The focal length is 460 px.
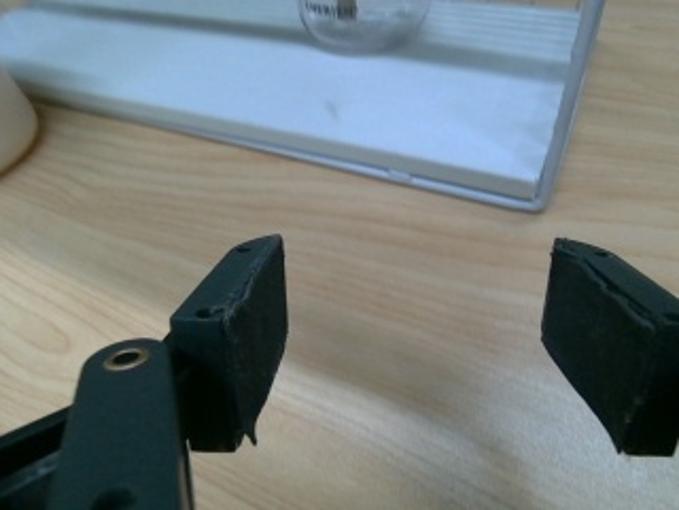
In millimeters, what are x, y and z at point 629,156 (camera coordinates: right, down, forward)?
(123, -42, 186)

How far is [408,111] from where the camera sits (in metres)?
0.20

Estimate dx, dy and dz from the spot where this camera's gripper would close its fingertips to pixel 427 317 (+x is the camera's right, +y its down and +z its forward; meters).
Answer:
(0.011, 0.012, 0.040)

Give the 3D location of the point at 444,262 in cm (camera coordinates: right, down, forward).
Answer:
(3.8, 0.3, 16.4)

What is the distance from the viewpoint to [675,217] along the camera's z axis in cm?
16.1

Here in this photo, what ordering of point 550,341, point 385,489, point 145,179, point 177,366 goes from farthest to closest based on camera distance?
point 145,179 → point 385,489 → point 550,341 → point 177,366

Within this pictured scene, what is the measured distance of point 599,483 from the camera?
0.11 metres

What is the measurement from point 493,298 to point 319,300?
0.06 meters

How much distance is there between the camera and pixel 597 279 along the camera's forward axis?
82 millimetres

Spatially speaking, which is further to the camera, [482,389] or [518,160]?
[518,160]

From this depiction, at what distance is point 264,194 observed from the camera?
0.20m

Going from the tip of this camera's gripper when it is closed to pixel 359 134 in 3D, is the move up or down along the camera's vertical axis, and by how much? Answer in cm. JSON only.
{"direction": "up", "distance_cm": 5.9}

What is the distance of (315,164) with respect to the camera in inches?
8.25

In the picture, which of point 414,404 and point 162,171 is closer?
point 414,404

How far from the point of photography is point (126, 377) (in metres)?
0.07

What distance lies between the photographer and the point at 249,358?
0.08 metres

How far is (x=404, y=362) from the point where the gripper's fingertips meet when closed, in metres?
0.04

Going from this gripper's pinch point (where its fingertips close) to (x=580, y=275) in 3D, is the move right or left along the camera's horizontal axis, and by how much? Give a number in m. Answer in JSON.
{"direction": "right", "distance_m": 0.028}

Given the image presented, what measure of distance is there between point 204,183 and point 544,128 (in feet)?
0.49

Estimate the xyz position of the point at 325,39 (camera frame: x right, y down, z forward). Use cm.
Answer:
(-0.7, -11.0, 23.6)

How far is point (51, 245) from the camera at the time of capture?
0.661 feet

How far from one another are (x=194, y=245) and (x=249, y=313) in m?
0.12

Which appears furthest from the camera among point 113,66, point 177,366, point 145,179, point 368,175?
point 113,66

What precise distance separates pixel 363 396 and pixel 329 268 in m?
0.05

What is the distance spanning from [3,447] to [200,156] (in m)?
0.18

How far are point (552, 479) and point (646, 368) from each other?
61mm

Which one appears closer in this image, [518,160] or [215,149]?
[518,160]
